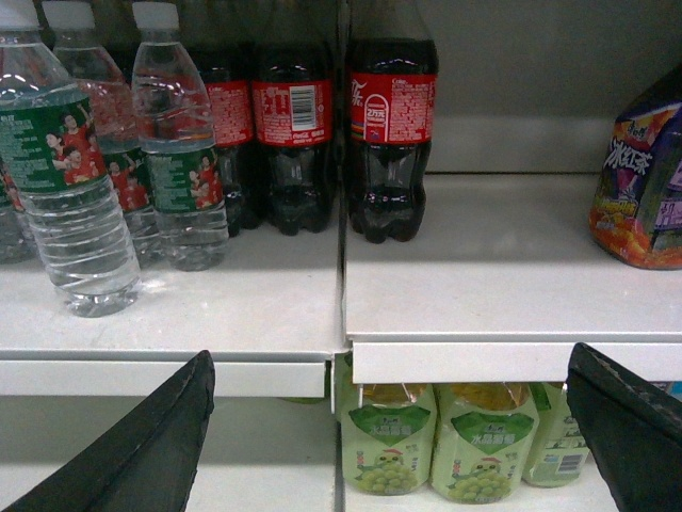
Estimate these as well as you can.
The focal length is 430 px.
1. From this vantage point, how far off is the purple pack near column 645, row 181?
36.4 centimetres
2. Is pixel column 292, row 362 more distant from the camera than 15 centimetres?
yes
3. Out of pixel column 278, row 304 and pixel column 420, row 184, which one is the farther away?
pixel column 420, row 184
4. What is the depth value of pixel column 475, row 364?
31.3 centimetres
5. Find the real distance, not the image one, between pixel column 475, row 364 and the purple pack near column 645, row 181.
22.3 centimetres
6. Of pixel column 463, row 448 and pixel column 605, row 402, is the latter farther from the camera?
no
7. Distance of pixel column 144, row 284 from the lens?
39.0 centimetres
